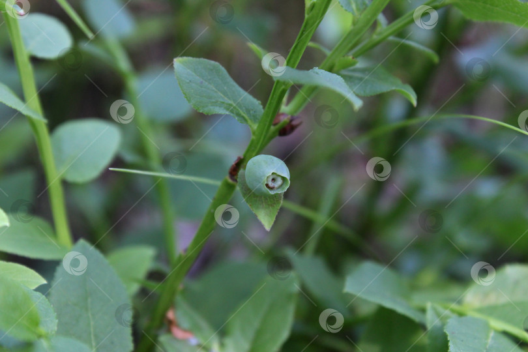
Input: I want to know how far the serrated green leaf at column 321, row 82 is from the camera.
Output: ~8.8 cm
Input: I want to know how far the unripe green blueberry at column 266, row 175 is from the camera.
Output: ~9.8 cm
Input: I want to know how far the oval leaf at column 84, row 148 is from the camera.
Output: ~14.2 cm
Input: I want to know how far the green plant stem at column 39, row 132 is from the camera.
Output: ~12.8 cm
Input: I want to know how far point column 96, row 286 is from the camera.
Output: ~11.5 cm
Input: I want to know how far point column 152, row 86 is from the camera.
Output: ~19.2 cm
